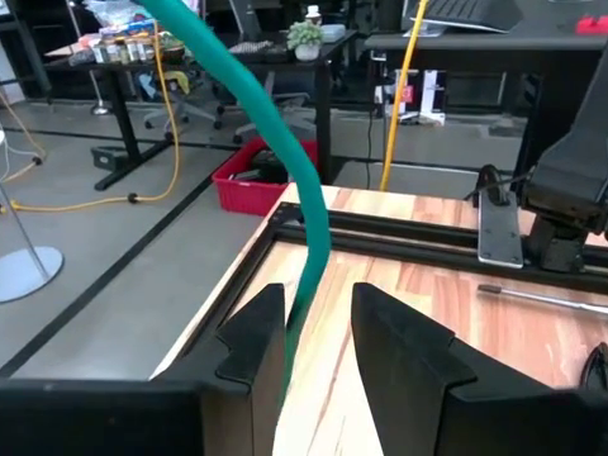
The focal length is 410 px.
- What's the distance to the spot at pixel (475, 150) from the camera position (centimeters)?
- 280.4 cm
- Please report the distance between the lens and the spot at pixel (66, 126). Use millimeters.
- 3584 mm
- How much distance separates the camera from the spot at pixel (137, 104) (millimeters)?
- 3737 mm
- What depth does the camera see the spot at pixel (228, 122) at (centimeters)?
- 333.0 cm
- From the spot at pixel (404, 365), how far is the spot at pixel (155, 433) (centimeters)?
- 4.7 cm
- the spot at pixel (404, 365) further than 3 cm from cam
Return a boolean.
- true
